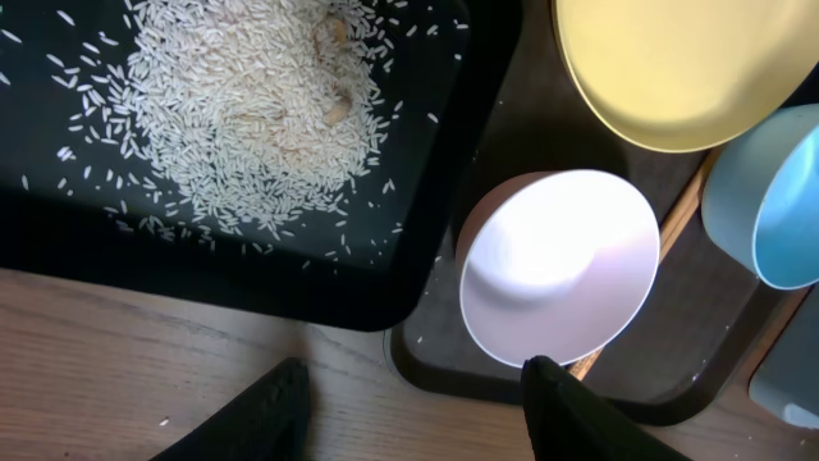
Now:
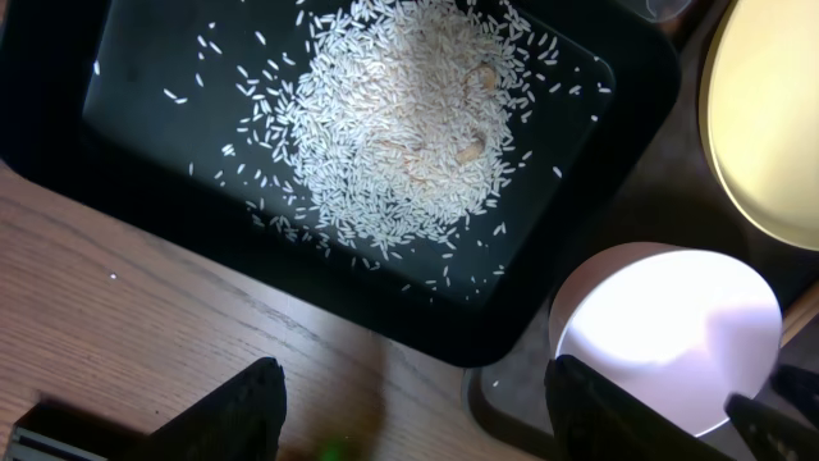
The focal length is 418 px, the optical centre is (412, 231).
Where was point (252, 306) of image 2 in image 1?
[145, 318]
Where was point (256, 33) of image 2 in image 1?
[59, 13]
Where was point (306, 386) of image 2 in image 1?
[229, 386]
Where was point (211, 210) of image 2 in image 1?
[65, 225]
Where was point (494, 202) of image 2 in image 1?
[376, 160]
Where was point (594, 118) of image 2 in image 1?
[457, 57]
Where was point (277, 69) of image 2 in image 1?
[97, 53]
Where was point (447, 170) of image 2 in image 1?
[317, 135]
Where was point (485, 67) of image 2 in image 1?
[332, 18]
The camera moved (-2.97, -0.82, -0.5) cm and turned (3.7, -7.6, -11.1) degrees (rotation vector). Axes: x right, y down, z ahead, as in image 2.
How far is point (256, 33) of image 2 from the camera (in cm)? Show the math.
In image 1: (59, 13)
Lens distortion: small
With the camera's turn undone = (59, 13) rotated by (-3.7, 7.6, 11.1) degrees = (193, 12)
Disparity in x = 193 - 256 = -63 px
Pixels from centre = 193 - 412 = -219 px
Depth = (focal length * move right - pixels from centre * move ahead) / disparity = (418 * (-2.97) - (-219) * (-0.5)) / (-63) = (-1241.46 - 109.5) / (-63) = -1350.96 / (-63) = 21.4 cm
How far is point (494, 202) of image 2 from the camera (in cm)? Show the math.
In image 1: (376, 160)
Lens distortion: small
With the camera's turn undone = (376, 160) rotated by (-3.7, 7.6, 11.1) degrees = (443, 187)
Disparity in x = 443 - 494 = -51 px
Pixels from centre = 443 - 412 = 31 px
Depth = (focal length * move right - pixels from centre * move ahead) / disparity = (418 * (-2.97) - 31 * (-0.5)) / (-51) = (-1241.46 - (-15.5)) / (-51) = -1225.96 / (-51) = 24.0 cm
